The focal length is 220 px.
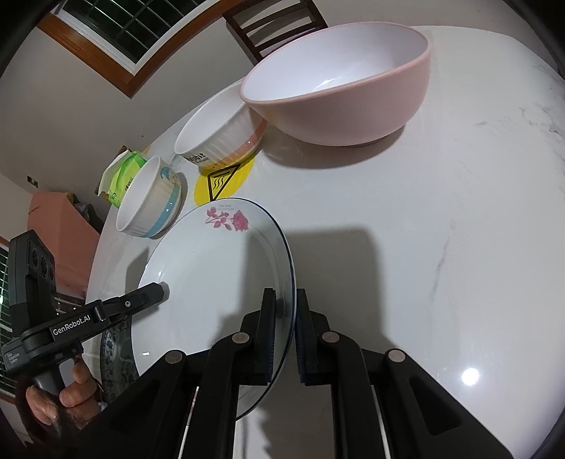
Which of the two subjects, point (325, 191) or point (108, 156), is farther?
point (108, 156)

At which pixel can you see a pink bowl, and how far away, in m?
(338, 92), 0.083 m

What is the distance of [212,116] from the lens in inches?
9.55

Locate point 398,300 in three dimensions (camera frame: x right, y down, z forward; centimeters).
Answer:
(6.9, 3.5, 11.1)

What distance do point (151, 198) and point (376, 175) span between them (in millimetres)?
228

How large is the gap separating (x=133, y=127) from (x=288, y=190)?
55.47 inches

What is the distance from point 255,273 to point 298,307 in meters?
0.05

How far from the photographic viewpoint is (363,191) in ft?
0.49

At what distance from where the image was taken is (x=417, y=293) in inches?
4.19

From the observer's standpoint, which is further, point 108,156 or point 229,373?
point 108,156

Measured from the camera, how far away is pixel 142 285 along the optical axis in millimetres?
177

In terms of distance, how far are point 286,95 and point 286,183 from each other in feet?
0.28

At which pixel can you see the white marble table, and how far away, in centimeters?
[441, 211], 11.4 centimeters

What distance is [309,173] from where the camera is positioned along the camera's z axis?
180mm

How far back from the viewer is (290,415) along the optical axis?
0.11 m

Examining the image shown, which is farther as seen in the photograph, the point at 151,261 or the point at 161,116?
the point at 161,116

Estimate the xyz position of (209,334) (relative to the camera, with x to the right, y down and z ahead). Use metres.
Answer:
(-0.056, 0.073, 0.150)

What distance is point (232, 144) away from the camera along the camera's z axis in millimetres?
189

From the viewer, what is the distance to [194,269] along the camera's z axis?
17.9cm
